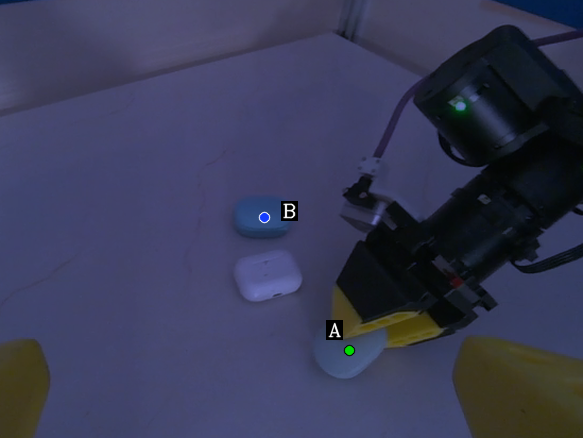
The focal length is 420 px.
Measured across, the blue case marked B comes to 58 millimetres.
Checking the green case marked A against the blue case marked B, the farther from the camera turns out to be the blue case.
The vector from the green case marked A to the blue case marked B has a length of 151 millimetres.
